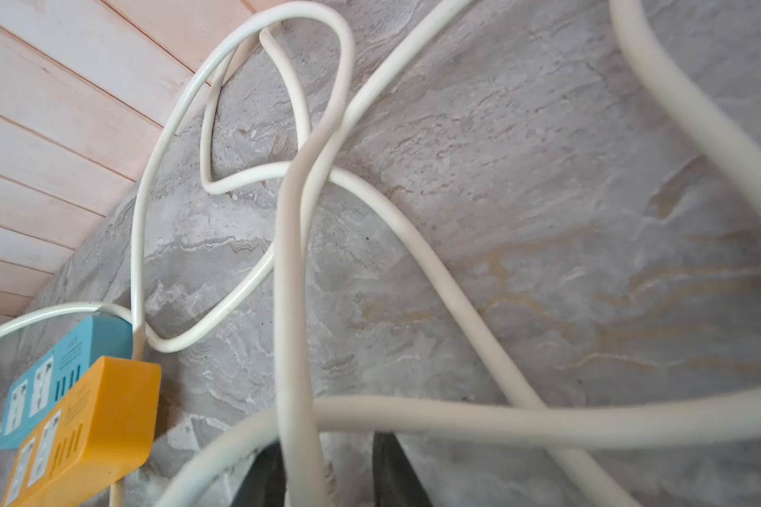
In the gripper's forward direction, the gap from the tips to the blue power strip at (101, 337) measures 12.2 cm.
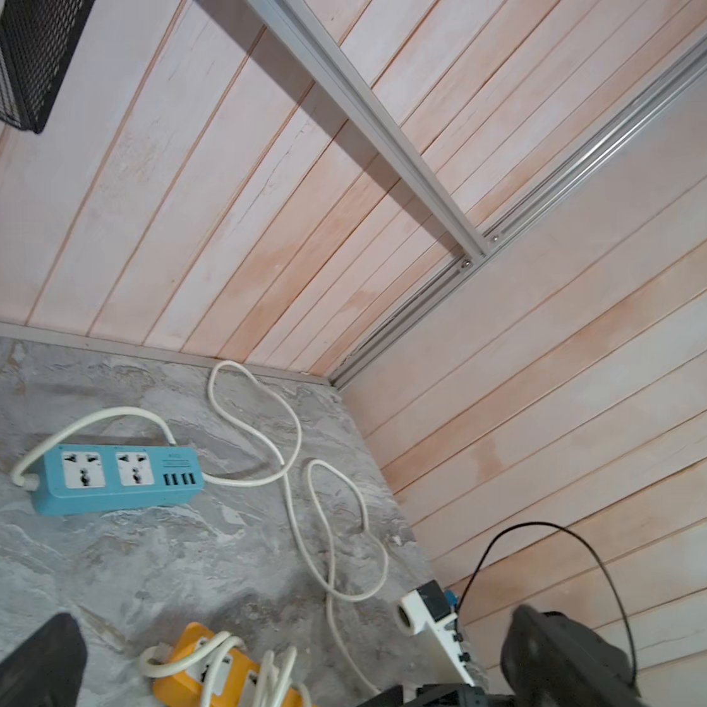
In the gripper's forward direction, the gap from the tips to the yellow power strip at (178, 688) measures 12.8 cm.
